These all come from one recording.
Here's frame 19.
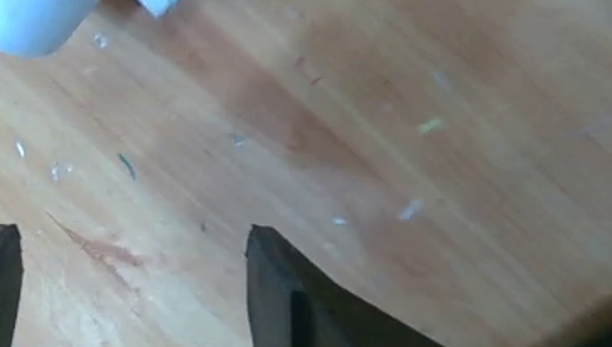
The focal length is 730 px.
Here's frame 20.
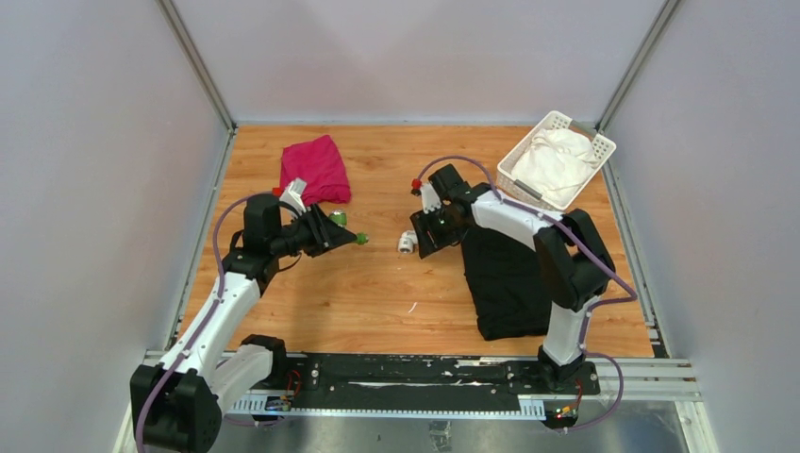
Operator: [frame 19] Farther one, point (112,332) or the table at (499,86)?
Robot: Point (112,332).
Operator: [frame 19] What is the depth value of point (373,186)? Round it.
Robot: 17 cm.
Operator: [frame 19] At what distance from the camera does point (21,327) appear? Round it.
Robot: 21 cm.
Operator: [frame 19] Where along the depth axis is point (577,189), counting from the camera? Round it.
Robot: 16 cm.
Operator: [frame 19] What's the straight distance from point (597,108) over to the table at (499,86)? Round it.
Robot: 2 cm.
